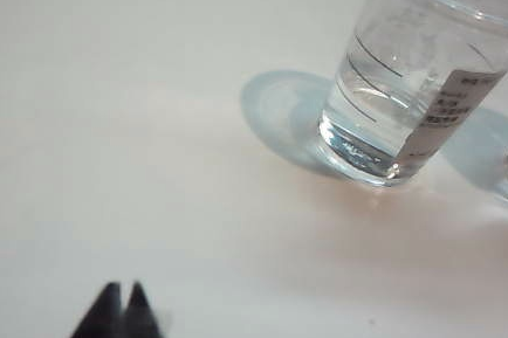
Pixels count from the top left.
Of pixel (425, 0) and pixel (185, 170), pixel (425, 0) is higher.
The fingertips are 11.9 cm off the tabletop.
